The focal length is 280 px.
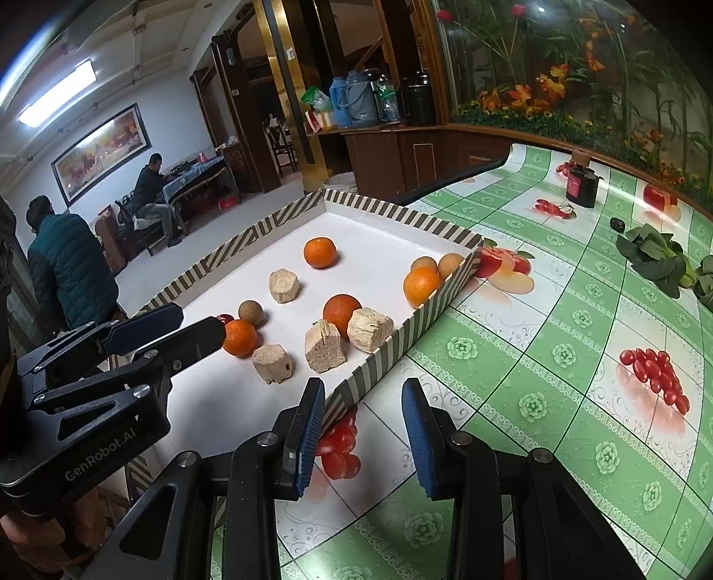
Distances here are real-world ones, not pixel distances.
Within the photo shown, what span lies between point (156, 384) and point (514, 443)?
0.184 m

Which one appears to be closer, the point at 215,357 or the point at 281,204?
the point at 215,357

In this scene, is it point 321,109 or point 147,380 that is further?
point 321,109

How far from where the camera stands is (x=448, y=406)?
15.9 centimetres

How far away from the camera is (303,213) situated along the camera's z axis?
0.333 metres

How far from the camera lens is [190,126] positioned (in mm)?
3134

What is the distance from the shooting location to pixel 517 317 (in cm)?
19.7

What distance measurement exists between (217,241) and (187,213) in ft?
4.285

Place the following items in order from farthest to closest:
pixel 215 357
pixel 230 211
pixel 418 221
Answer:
pixel 230 211, pixel 418 221, pixel 215 357

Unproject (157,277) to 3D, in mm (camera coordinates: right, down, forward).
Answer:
(-2112, -423, 2310)

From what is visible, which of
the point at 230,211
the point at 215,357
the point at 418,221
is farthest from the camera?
the point at 230,211

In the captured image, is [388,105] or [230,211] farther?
[230,211]

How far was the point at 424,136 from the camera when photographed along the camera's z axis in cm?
115.4

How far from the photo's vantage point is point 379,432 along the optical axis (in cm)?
15.7

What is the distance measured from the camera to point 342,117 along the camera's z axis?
131.2cm

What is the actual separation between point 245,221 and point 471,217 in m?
2.878

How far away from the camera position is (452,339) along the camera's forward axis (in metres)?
0.197

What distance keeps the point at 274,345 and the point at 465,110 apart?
4.761 feet

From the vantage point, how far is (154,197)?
8.337 feet

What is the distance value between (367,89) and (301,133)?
83.7 centimetres

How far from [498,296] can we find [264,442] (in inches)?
8.48

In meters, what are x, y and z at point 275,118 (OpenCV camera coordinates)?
(-1.296, -3.077, 3.306)

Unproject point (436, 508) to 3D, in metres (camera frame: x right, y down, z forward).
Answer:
(0.041, 0.102, 0.117)
